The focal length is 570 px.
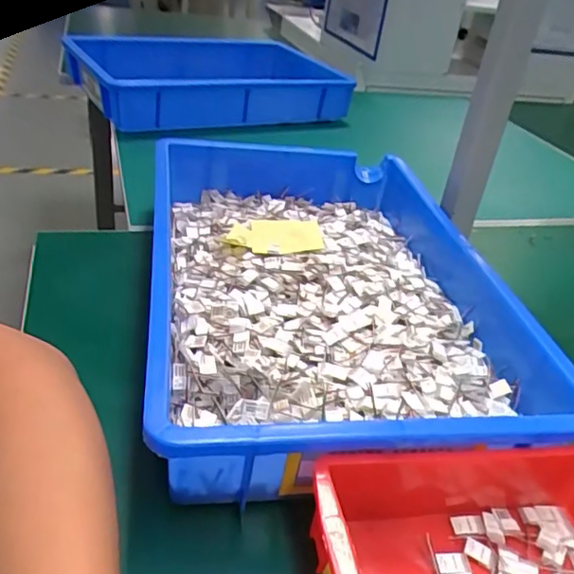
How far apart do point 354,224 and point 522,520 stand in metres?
0.36

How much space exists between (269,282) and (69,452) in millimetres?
255

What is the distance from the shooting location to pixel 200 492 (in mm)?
350

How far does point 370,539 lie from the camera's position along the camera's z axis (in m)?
0.36

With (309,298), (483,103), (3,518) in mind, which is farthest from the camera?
(483,103)

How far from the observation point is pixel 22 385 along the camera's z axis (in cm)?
32.3

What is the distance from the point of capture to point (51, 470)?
288 millimetres

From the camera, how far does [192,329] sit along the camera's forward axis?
1.390ft

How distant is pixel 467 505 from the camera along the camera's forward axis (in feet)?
1.22

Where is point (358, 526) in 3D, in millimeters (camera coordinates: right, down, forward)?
(45, 149, 358)

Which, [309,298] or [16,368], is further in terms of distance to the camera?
[309,298]

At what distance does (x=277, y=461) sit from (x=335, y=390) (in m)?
0.09

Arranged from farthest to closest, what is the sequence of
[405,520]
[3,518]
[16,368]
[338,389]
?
1. [338,389]
2. [405,520]
3. [16,368]
4. [3,518]

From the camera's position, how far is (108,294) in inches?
20.53

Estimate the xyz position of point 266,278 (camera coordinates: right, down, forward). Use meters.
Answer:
(-0.018, -0.007, 0.520)

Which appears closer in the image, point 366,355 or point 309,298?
point 366,355

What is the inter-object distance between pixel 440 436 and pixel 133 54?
0.91 m

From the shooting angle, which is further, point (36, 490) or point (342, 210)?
point (342, 210)

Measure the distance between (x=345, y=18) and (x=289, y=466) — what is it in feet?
4.06

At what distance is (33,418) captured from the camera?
309mm

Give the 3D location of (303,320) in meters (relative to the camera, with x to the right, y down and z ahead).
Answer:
(0.014, 0.028, 0.479)

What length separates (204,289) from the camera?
18.81 inches

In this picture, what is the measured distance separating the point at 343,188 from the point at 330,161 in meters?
0.04
